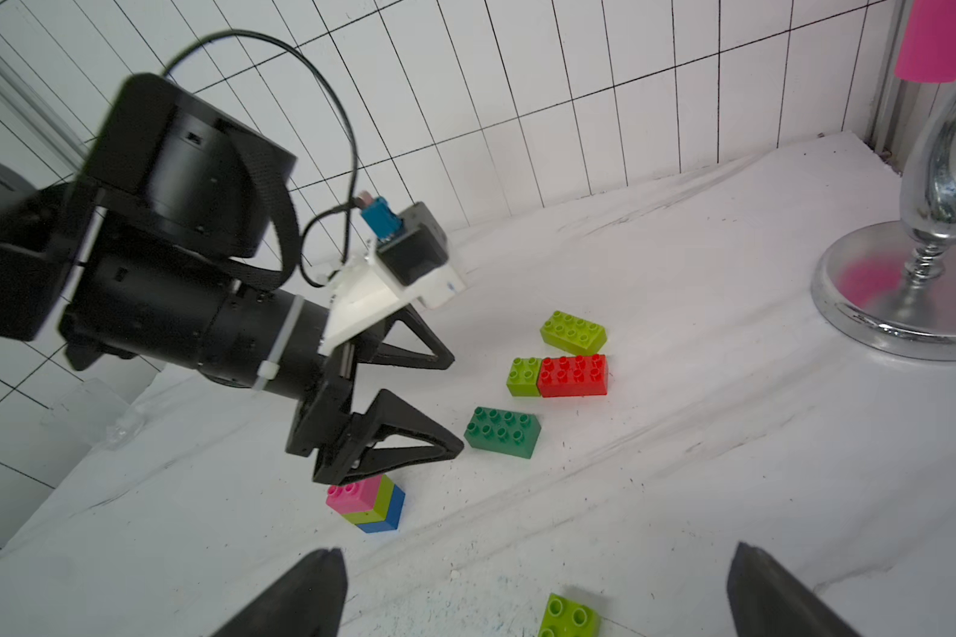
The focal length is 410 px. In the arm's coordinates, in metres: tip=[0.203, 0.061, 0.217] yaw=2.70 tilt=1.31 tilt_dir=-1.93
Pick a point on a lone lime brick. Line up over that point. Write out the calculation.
Lone lime brick: at (567, 633)
Going straight down, the gripper lands: below the image
Gap right in the image ≈ -0.038 m
Gap up in the image ≈ 0.036 m
Image right, in the arm's axes = (cos(yaw), sin(yaw)) = (cos(2.70), sin(2.70)) = (-0.904, 0.427)
Image up, in the arm's axes = (-sin(yaw), cos(yaw)) = (-0.427, -0.904)
Move = gap right × image right + gap up × image up = -0.038 × (-0.904, 0.427) + 0.036 × (-0.427, -0.904) = (0.019, -0.049) m
Goal = tip + move = (0.203, 0.061) + (0.019, -0.049) = (0.222, 0.012) m
Distance to move = √(0.019² + (-0.049)²) = 0.053 m
Lined up before the move (within 0.02 m)? 0.053 ≥ 0.02, so no
